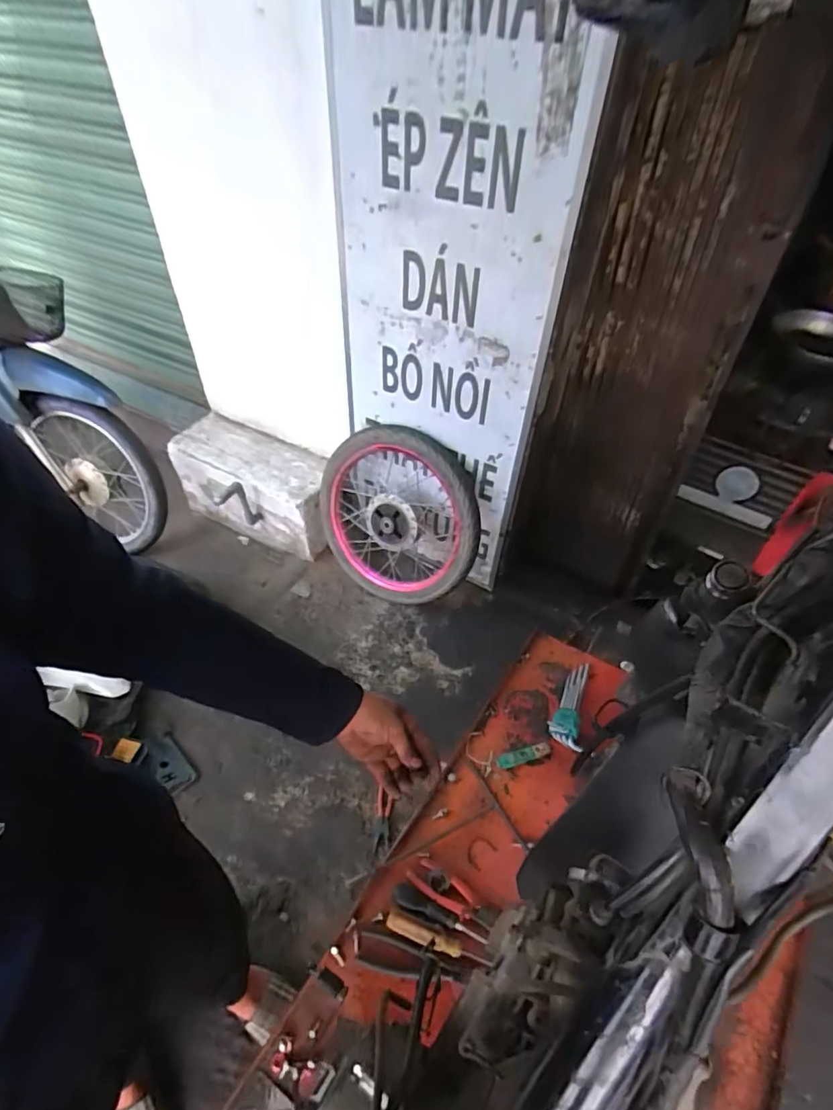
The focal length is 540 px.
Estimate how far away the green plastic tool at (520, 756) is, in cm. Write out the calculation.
Edge pixels: (495, 764), (551, 749)
Real span across the line of sight ≈ 10.7 cm
Span in the image = sqrt((551 - 495)^2 + (764 - 749)^2) = 58 px
Distance = focal length * real span / span in the image = 540 * 10.7 / 58 = 99.6 cm
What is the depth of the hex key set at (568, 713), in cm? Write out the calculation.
Edge pixels: (585, 663), (575, 753)
Real span across the line of sight ≈ 17.7 cm
Span in the image = sqrt((585 - 575)^2 + (753 - 663)^2) = 91 px
Distance = focal length * real span / span in the image = 540 * 17.7 / 91 = 105.0 cm
